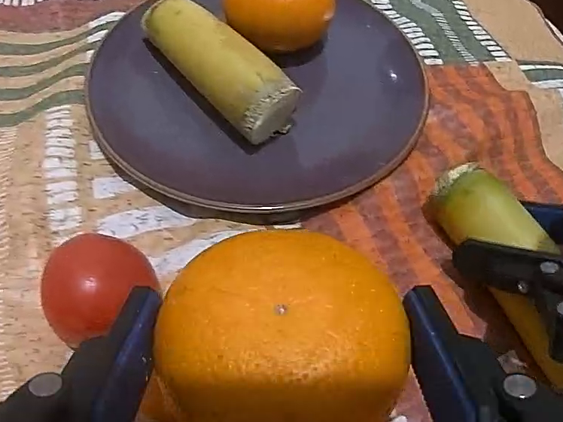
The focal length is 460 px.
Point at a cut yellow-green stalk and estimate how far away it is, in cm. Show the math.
Location: (218, 62)
Endpoints: (196, 89), (246, 40)
Apparent size = √((246 − 196)² + (89 − 40)²) = 70 px
True size ≈ 3.6 cm
Depth = focal length × true size ÷ apparent size = 460 × 3.6 ÷ 70 = 23.7 cm
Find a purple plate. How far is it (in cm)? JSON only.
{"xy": [360, 112], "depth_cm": 25.3}
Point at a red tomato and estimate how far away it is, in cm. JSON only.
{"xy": [89, 275], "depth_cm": 14.8}
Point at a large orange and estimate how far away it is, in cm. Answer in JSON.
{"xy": [281, 336], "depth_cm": 8.9}
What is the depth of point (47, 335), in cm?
16.0
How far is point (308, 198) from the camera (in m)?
0.207
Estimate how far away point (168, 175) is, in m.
0.209
